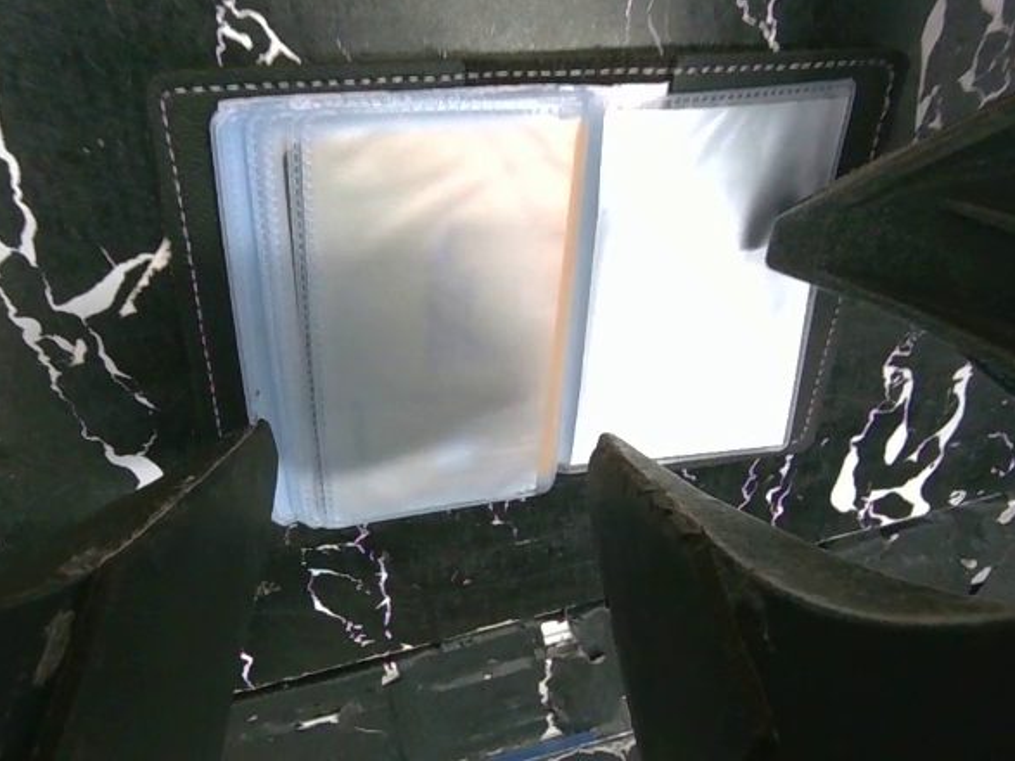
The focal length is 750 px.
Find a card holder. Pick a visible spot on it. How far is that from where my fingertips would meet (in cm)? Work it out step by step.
Where the fingertips would meet: at (425, 442), depth ≈ 14.9 cm
Card holder: at (485, 289), depth ≈ 15.8 cm
Forward = object depth - fingertip depth = 15.8 - 14.9 = 0.9 cm
Right of the fingertips ≈ 1.2 cm
Down from the fingertips ≈ -3.1 cm
Distance = √(forward² + right² + down²) = √(0.9² + 1.2² + (-3.1)²) = 3.4 cm
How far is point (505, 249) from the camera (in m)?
0.15
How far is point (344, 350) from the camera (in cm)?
15.6
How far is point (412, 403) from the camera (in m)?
0.17
